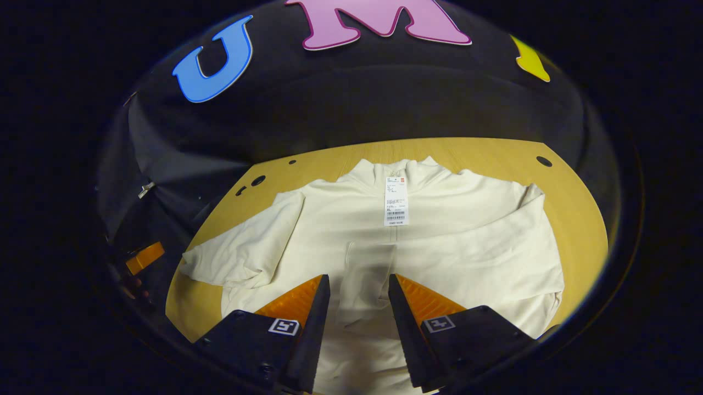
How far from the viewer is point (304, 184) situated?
402 millimetres

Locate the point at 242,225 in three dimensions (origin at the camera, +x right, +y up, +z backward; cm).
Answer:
(-23.8, -5.8, -32.7)

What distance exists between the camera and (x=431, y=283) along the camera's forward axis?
163mm

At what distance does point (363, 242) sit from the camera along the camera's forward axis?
0.783 ft

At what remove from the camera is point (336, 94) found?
1.101 feet

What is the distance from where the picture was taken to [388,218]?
266 millimetres

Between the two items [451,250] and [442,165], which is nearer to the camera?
[451,250]

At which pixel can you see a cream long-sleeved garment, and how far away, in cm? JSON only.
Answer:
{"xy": [456, 247], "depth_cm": 19.1}

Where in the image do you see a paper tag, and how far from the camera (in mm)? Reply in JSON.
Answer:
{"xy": [395, 200], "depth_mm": 288}

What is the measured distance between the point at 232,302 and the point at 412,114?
58.3 centimetres

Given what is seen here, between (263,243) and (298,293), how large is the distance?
0.16 metres

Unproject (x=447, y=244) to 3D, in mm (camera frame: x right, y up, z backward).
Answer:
(126, -62, -199)

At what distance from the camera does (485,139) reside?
38.2 cm

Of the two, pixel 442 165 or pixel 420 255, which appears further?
pixel 442 165

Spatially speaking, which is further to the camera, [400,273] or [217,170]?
[217,170]

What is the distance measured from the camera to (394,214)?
0.27 metres

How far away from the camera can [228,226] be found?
1.176 feet

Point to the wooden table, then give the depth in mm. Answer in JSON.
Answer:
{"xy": [494, 153], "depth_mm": 325}

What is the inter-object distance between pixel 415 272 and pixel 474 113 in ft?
1.54

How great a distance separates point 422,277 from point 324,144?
469 mm
